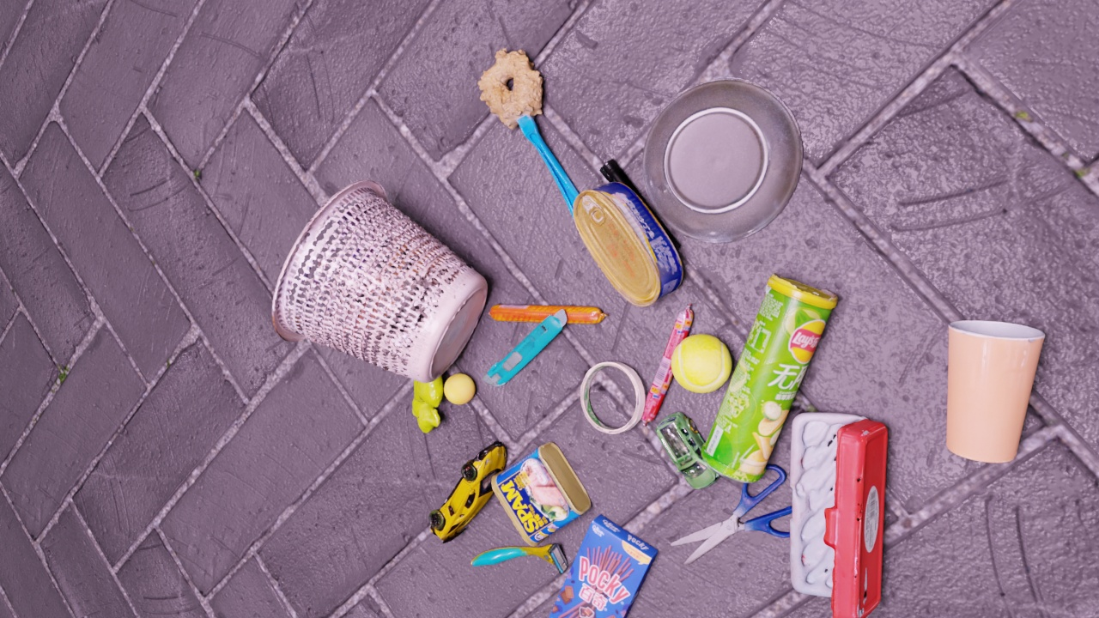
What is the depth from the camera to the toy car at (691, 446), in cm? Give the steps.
Opposite edges: (667, 415), (708, 485)
Actual span across the view ≈ 9.3 cm
Apparent span = √((708 − 667)² + (485 − 415)²) = 81 px
Focal length ≈ 790 px
Distance from the camera = focal length × actual span ÷ apparent span = 790 × 9.3 ÷ 81 = 90.7 cm
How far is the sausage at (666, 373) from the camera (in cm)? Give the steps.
Opposite edges: (691, 305), (646, 423)
Actual span across the view ≈ 14.6 cm
Apparent span = √((691 − 646)² + (423 − 305)²) = 126 px
Distance from the camera = focal length × actual span ÷ apparent span = 790 × 14.6 ÷ 126 = 91.5 cm
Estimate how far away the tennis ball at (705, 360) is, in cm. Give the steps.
Opposite edges: (671, 364), (732, 364)
Actual span across the view ≈ 6.8 cm
Apparent span = 732 − 671 = 61 px
Distance from the camera = focal length × actual span ÷ apparent span = 790 × 6.8 ÷ 61 = 88.1 cm
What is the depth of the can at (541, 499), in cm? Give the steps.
Opposite edges: (507, 514), (574, 471)
Actual span across the view ≈ 10.0 cm
Apparent span = √((574 − 507)² + (514 − 471)²) = 80 px
Distance from the camera = focal length × actual span ÷ apparent span = 790 × 10.0 ÷ 80 = 98.8 cm
